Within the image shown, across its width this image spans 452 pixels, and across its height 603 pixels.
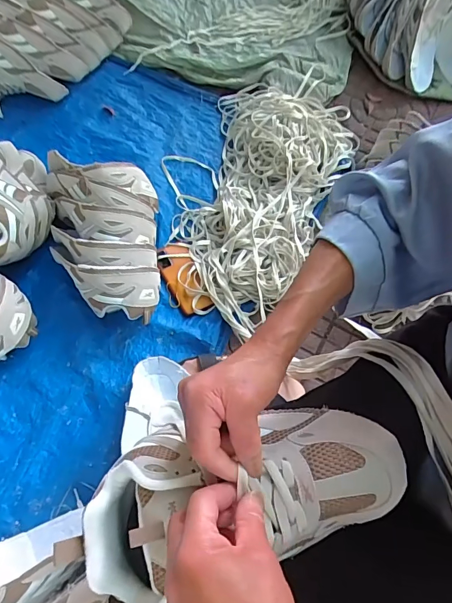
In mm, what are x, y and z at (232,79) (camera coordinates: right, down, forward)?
(14, -558, 1036)

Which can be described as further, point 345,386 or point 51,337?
point 51,337

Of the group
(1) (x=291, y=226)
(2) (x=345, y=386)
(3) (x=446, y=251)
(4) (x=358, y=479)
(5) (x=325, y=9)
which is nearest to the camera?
(4) (x=358, y=479)

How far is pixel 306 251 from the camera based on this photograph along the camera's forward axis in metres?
0.828

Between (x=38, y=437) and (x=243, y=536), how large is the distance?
54.5cm

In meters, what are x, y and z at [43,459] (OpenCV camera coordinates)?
(-0.304, 0.263, 0.629)

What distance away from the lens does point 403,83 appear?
1.107m

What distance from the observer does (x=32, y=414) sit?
2.191 feet

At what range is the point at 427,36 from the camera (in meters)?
1.110

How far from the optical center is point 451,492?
1.058ft

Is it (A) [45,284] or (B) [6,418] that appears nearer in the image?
(B) [6,418]

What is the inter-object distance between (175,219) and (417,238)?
2.010 feet

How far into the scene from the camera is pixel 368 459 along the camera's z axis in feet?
0.956

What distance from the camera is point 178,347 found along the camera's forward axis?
29.17 inches

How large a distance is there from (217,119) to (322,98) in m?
0.279

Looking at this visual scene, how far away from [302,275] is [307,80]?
2.966 feet

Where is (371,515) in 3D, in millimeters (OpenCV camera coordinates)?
(113, 167, 301)

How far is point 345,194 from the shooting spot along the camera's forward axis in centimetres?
35.9

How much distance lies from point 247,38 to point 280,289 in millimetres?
793

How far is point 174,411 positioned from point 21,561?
306mm

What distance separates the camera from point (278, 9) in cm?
119.1

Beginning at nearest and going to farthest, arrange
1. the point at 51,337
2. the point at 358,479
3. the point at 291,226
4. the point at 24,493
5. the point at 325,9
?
the point at 358,479, the point at 24,493, the point at 51,337, the point at 291,226, the point at 325,9

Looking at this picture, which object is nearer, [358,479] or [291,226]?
[358,479]
